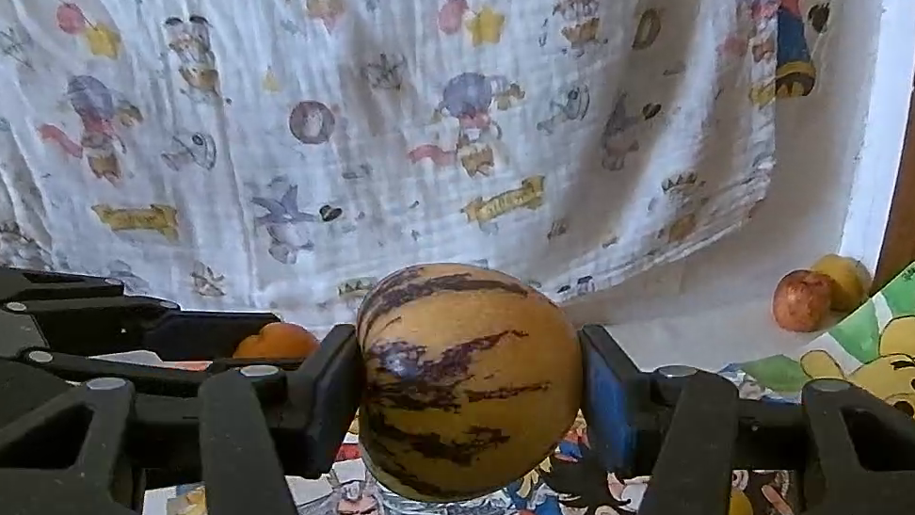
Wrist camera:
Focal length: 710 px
how wide the striped melon is?
=> 1.6 in.
